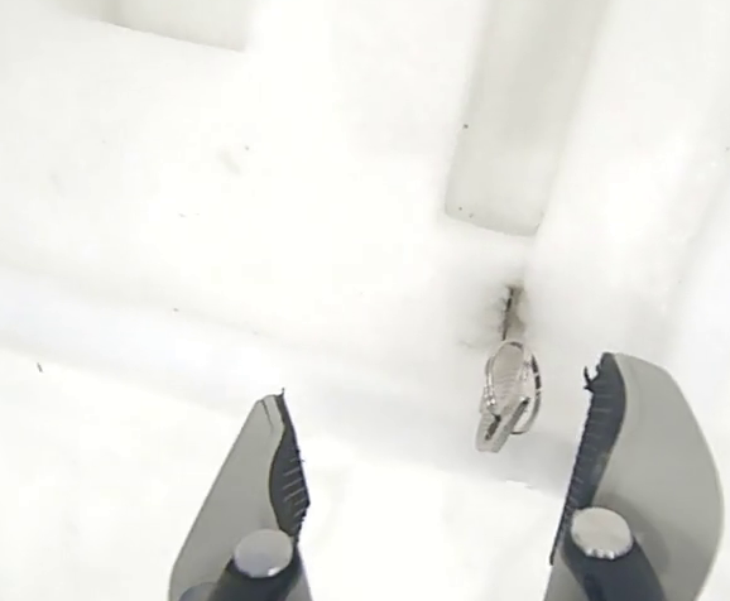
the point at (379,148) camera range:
15 centimeters
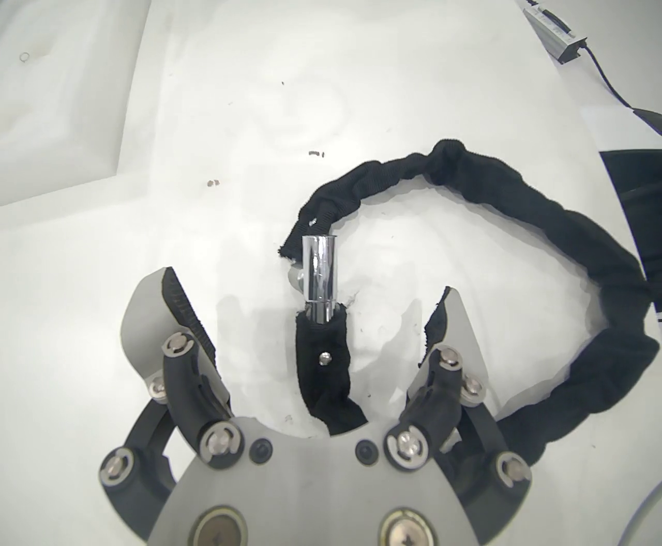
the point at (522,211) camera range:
14 centimeters
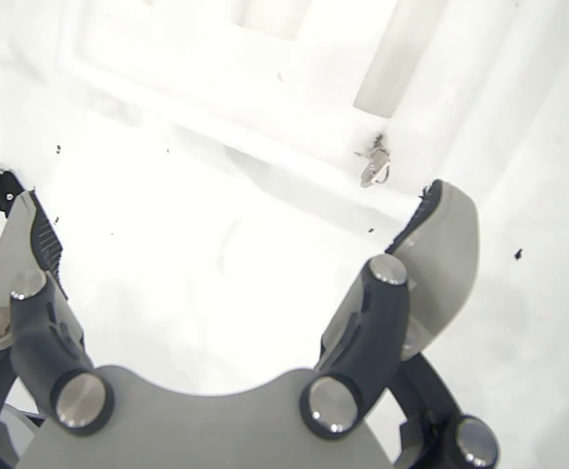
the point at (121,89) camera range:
22 centimeters
